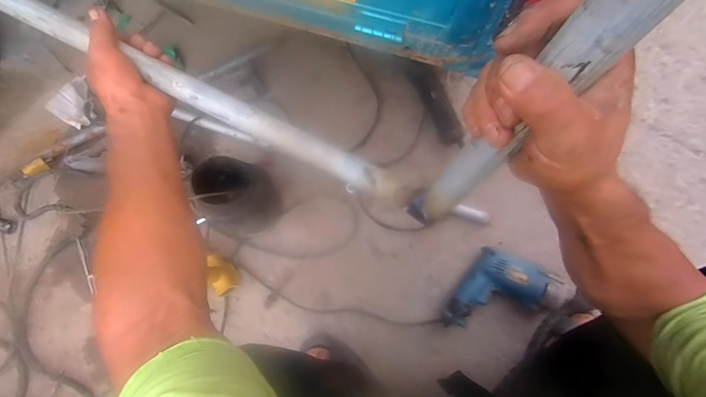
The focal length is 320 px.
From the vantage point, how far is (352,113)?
2.552ft

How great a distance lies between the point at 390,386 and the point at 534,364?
289mm

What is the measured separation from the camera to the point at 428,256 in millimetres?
761

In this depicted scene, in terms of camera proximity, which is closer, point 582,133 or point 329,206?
point 582,133

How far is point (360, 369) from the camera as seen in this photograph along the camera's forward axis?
2.126 feet

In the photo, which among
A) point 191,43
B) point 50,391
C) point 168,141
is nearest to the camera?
point 168,141

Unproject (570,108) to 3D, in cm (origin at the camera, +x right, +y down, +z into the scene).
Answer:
(11.2, -4.6, 16.6)

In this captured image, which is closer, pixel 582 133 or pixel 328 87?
pixel 582 133

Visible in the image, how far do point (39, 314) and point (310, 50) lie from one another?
853mm

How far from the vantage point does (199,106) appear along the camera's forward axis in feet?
1.239

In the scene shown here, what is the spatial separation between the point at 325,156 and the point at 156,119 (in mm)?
200

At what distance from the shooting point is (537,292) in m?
0.620

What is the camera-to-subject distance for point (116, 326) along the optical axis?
0.245 metres

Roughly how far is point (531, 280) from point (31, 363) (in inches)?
40.28

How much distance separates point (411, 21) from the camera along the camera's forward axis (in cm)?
37.4

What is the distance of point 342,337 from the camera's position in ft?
2.189

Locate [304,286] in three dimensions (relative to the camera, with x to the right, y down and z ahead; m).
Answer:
(-0.103, 0.186, 0.686)

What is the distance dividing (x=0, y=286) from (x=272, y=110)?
705 mm

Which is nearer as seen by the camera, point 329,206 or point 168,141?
point 168,141

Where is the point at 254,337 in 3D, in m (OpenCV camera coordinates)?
(-0.207, 0.291, 0.676)

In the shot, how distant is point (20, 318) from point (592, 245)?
3.313ft

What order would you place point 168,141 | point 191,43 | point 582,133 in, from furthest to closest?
point 191,43
point 168,141
point 582,133

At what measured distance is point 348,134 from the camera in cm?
76.9
